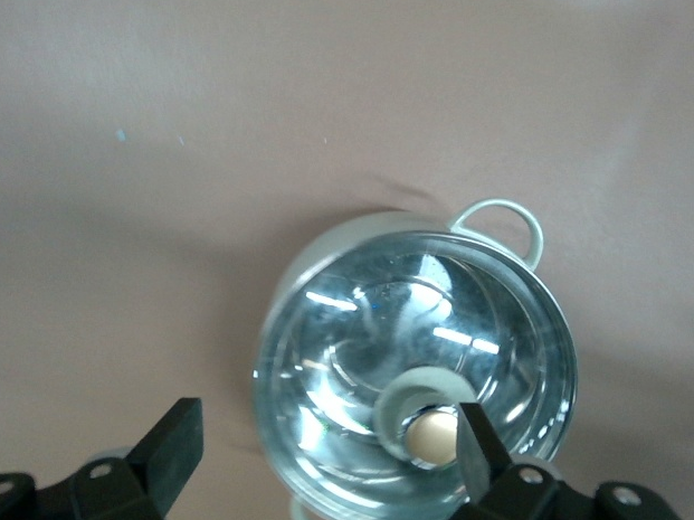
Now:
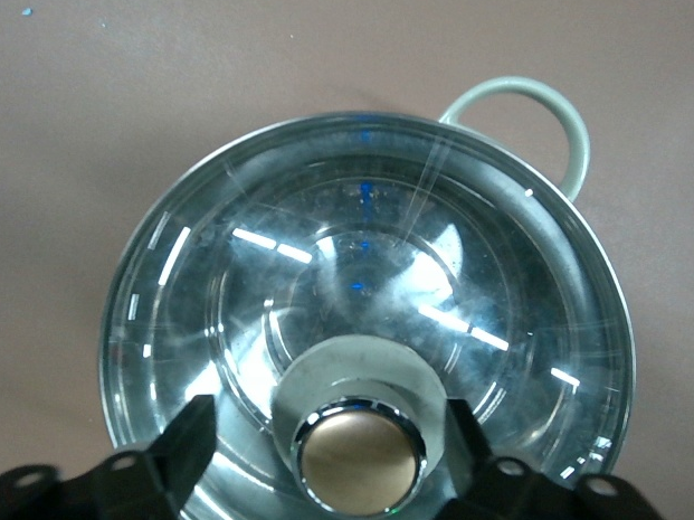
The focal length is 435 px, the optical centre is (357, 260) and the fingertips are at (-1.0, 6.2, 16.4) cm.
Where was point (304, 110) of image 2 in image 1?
[338, 192]
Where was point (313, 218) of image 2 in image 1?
[354, 279]
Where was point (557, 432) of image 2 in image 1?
[535, 406]
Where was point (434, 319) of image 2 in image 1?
[446, 338]
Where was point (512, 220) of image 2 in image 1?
[495, 278]
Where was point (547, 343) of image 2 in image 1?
[523, 345]
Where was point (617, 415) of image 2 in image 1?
[570, 388]
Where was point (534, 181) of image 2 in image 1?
[511, 262]
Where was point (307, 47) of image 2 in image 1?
[336, 146]
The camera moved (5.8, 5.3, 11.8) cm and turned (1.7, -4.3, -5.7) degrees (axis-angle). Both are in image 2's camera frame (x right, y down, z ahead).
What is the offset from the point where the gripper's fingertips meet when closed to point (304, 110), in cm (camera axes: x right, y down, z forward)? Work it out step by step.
Same point in image 1: (338, 192)
Lens distortion: small
Corrected for the turn = (338, 192) rotated by (-1.7, 4.3, 5.7) degrees = (377, 205)
Disparity in y = 205 - 110 = 95 px
Pixels from centre = 205 - 260 = -55 px
Depth = (focal length * move down - pixels from centre * move ahead) / disparity = (435 * 5.3 - (-55) * 11.8) / 95 = (2305.5 - (-649)) / 95 = 2954.5 / 95 = 31.1 cm
Right of the camera = (x - centre x) * depth / focal length = (304 - 357) * 31.1 / 435 = -3.8 cm
Down from the camera = (y - centre y) * depth / focal length = (110 - 260) * 31.1 / 435 = -10.7 cm
Offset = (right, down, depth) - fingertips = (-3.8, -10.7, 31.1) - (-1.0, 6.2, 16.4) = (-2.8, -16.9, 14.7) cm
Between the fingers? no
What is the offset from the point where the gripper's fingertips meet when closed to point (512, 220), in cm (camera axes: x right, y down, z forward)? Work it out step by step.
Same point in image 1: (495, 278)
Lens distortion: small
Corrected for the turn = (495, 278) rotated by (-1.7, 4.3, 5.7) degrees = (529, 307)
Disparity in y = 307 - 220 = 87 px
Pixels from centre = 307 - 260 = 47 px
Depth = (focal length * move down - pixels from centre * move ahead) / disparity = (435 * 5.3 - 47 * 11.8) / 87 = (2305.5 - 554.6) / 87 = 1750.9 / 87 = 20.1 cm
Right of the camera = (x - centre x) * depth / focal length = (512 - 357) * 20.1 / 435 = 7.2 cm
Down from the camera = (y - centre y) * depth / focal length = (220 - 260) * 20.1 / 435 = -1.8 cm
Offset = (right, down, depth) - fingertips = (7.2, -1.8, 20.1) - (-1.0, 6.2, 16.4) = (8.2, -8.0, 3.7) cm
Between the fingers? no
